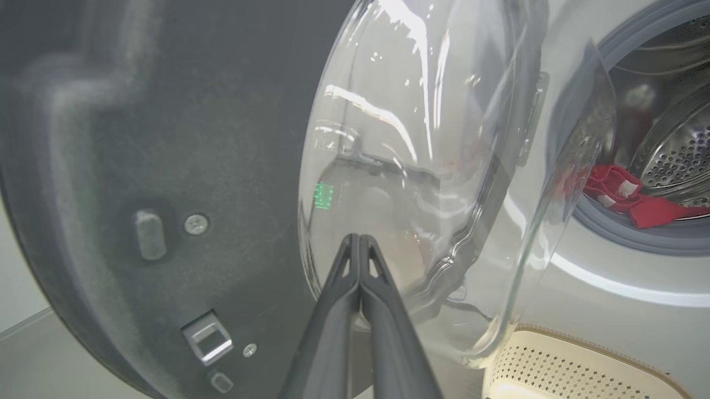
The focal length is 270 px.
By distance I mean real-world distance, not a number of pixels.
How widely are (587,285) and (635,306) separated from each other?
0.218 feet

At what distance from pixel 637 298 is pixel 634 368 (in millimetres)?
99

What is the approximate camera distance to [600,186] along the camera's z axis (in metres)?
0.423

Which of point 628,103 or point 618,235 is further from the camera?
point 628,103

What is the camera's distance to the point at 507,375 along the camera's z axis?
450mm

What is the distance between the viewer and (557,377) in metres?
0.427

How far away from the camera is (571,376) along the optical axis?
0.416m

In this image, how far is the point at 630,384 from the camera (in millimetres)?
371

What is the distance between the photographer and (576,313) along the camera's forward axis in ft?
1.442

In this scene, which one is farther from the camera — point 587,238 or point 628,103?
point 628,103

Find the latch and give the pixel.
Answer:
(207,338)

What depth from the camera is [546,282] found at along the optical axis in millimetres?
446

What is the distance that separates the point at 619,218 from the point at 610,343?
8.64 inches

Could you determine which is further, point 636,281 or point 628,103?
point 628,103

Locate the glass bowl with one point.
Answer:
(410, 166)

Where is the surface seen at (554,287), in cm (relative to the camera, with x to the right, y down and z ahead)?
(33.4, 15.9, 44.4)

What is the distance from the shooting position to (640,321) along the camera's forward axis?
1.265 ft

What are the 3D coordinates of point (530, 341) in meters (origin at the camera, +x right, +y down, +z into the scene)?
(0.282, 0.239, 0.426)

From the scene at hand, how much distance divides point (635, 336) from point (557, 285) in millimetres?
135
